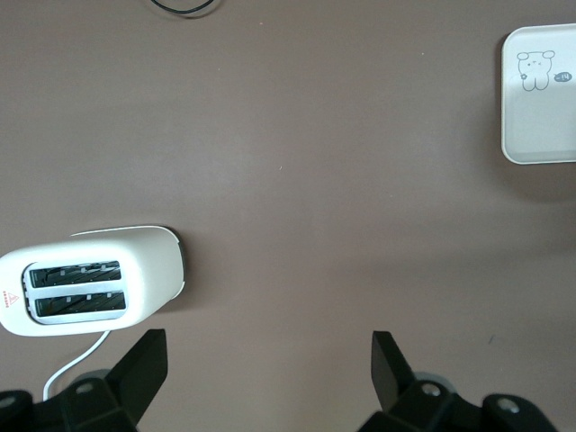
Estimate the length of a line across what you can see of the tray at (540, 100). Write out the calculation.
Actual size ≈ 22.2 cm
Opposite edges: (538, 26), (538, 163)
Apparent size = 163 - 26 = 137 px
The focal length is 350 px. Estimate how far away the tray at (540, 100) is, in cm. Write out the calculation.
Distance = focal length * actual size / apparent size = 350 * 22.2 / 137 = 56.7 cm
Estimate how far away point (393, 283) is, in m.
0.61
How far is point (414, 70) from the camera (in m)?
0.58
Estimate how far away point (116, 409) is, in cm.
8.9
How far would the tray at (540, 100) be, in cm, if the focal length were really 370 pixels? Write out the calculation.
Distance = focal length * actual size / apparent size = 370 * 22.2 / 137 = 60.0 cm
